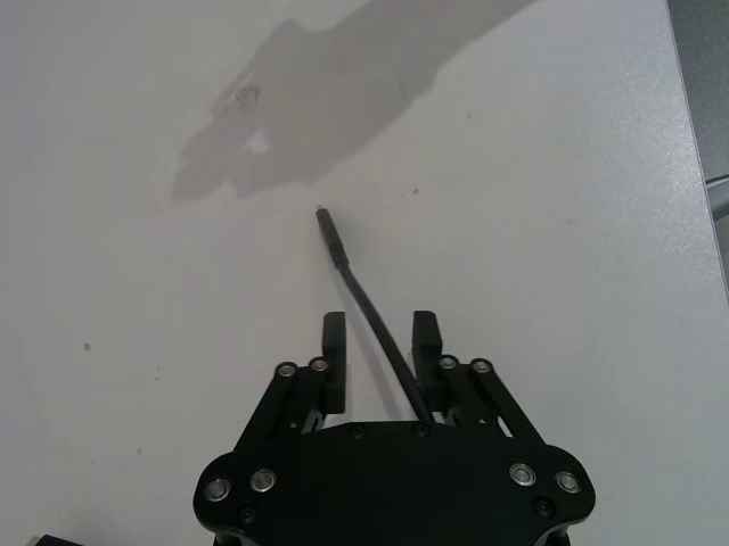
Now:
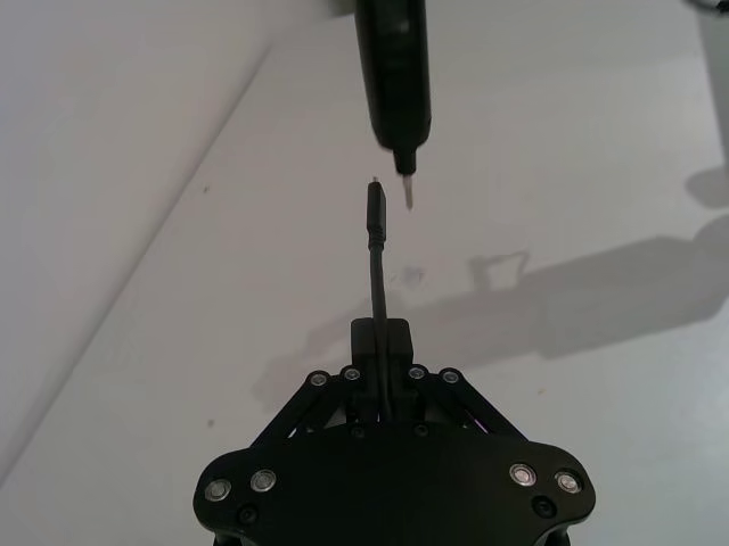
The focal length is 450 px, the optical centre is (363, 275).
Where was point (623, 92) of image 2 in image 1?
out of view
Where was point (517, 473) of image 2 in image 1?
on the gripper
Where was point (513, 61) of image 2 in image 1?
out of view
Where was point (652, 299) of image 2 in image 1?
[506, 70]
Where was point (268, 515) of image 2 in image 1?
on the gripper
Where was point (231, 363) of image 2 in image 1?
[65, 295]
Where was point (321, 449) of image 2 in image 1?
on the gripper
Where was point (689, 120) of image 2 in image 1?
out of view
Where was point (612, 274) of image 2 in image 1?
[459, 53]
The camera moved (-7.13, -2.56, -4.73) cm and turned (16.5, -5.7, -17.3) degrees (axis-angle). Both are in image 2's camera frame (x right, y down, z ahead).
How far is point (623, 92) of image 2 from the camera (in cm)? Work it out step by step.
Match in image 1: out of view, so can't triangulate
Estimated depth ≈ 40.6 cm
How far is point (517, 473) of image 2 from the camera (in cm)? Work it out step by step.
Match in image 1: it moves with the camera, so can't triangulate
Estimated depth ≈ 10.4 cm
